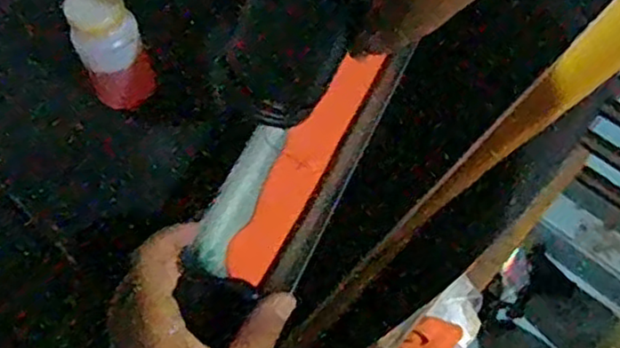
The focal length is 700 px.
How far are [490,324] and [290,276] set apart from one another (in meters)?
1.118

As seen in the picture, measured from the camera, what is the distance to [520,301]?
4.797 feet

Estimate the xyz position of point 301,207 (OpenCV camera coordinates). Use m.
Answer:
(-0.006, 0.022, 0.455)

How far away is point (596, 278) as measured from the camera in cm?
151.2

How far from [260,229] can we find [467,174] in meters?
0.220

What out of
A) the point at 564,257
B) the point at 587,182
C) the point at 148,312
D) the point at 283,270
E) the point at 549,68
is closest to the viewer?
the point at 148,312

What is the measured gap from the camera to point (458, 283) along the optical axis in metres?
1.053

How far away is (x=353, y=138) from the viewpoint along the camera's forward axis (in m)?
0.463

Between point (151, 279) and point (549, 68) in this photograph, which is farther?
point (549, 68)

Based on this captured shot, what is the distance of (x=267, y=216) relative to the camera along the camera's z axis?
0.450 meters

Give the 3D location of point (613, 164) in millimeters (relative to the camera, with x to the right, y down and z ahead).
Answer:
(583, -18, 1331)

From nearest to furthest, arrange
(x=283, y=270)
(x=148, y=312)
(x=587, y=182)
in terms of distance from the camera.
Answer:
(x=148, y=312)
(x=283, y=270)
(x=587, y=182)

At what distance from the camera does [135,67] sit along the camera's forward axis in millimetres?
465

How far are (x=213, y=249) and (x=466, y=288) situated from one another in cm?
70.1

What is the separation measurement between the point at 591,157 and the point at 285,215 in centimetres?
106.9

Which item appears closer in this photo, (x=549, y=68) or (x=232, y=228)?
(x=232, y=228)

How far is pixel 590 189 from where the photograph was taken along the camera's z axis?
1391 mm

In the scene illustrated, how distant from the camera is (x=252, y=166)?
0.457 meters

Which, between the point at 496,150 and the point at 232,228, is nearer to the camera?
the point at 232,228

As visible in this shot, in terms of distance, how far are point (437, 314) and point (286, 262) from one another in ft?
2.116

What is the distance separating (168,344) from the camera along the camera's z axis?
366 mm

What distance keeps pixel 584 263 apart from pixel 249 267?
4.137 feet

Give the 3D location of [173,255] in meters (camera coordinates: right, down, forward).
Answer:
(-0.076, 0.045, 0.391)
